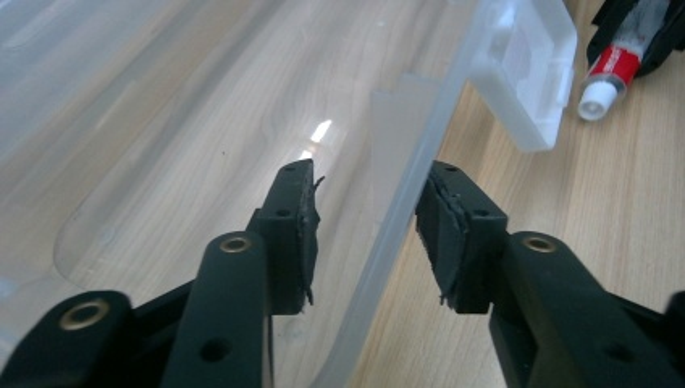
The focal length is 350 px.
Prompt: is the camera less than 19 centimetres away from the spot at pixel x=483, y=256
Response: Yes

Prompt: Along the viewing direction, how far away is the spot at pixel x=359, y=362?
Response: 15.0 centimetres

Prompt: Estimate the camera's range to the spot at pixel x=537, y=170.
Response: 18.5 centimetres

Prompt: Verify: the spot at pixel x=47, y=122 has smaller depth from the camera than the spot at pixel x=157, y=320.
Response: No

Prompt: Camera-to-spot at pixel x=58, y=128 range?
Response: 22.5 centimetres

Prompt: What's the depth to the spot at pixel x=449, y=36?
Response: 23.7 centimetres

